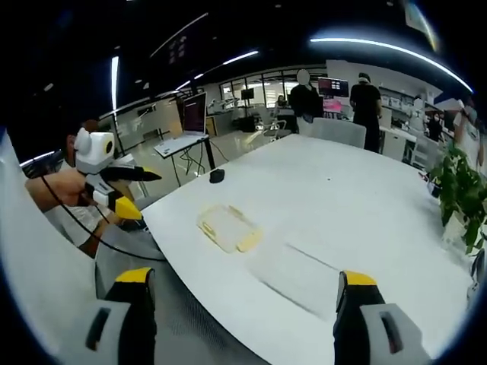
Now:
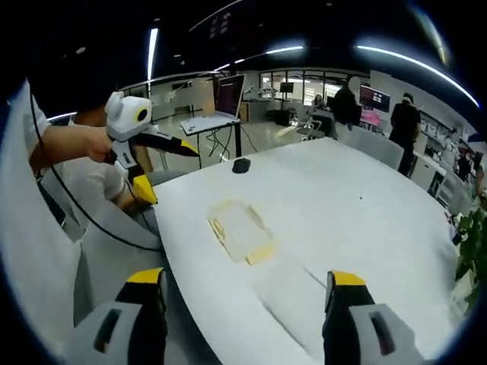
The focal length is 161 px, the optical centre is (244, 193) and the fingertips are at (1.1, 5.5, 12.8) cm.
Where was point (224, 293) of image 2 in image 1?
[225, 279]
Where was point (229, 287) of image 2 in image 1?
[227, 273]
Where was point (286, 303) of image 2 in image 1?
[279, 275]
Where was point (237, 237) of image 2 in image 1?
[227, 233]
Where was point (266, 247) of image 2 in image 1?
[250, 235]
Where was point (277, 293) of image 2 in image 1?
[269, 269]
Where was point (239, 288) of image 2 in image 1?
[236, 272]
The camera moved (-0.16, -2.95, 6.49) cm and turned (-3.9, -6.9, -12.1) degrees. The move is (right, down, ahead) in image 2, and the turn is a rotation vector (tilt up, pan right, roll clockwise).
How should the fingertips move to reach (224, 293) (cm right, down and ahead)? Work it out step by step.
Match in image 1: (225, 279)
Lens distortion: too large to triangulate
Depth by eye ≈ 24.7 cm
Right of the camera ≈ -3.5 cm
Down from the camera ≈ 18.0 cm
From the fingertips = (right, down, depth) − fingertips = (-3.5, 18.0, 24.7) − (1.1, 5.5, 12.8) = (-4.6, 12.5, 11.9) cm
Is that point where the fingertips would close? no
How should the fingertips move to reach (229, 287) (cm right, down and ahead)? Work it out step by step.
Match in image 1: (227, 273)
Lens distortion: too large to triangulate
Depth by eye ≈ 25.7 cm
Right of the camera ≈ -2.7 cm
Down from the camera ≈ 17.2 cm
From the fingertips = (right, down, depth) − fingertips = (-2.7, 17.2, 25.7) − (1.1, 5.5, 12.8) = (-3.8, 11.7, 12.9) cm
Is that point where the fingertips would close? no
